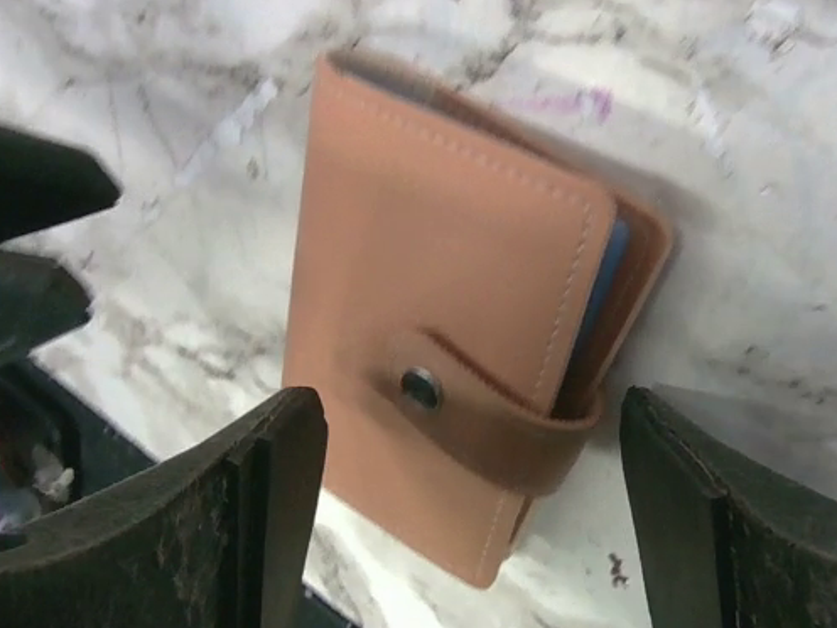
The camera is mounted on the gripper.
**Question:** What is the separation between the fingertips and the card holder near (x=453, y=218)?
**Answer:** Approximately 0.039 meters.

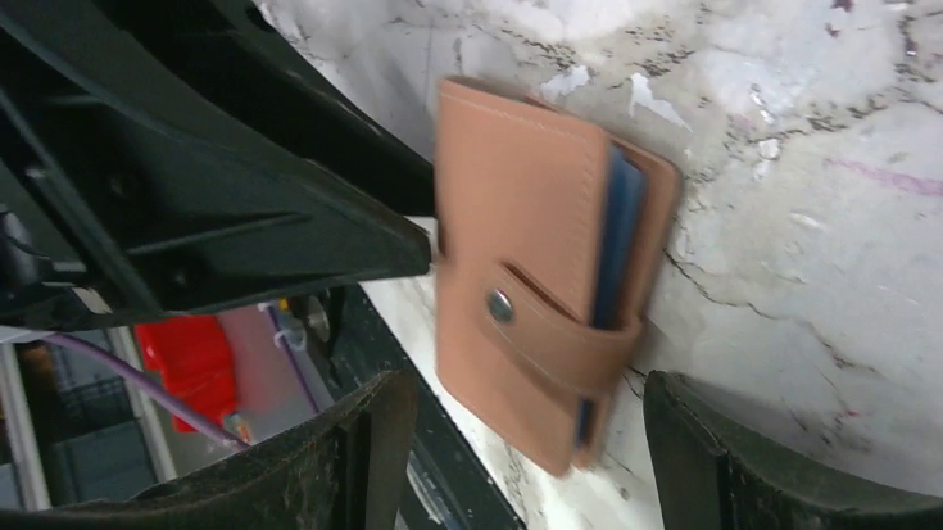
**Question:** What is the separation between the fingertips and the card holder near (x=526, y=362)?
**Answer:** Approximately 0.009 meters.

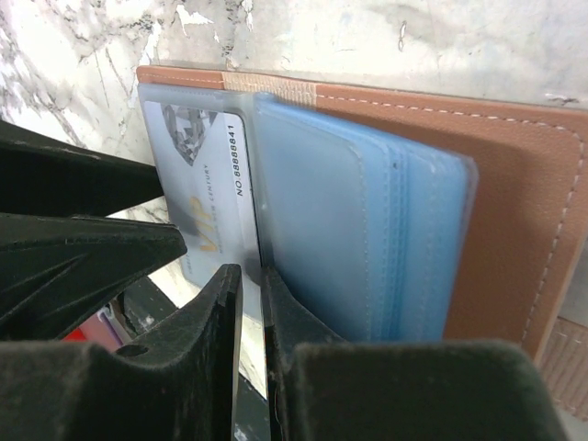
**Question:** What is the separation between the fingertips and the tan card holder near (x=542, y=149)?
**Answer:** Approximately 0.102 meters.

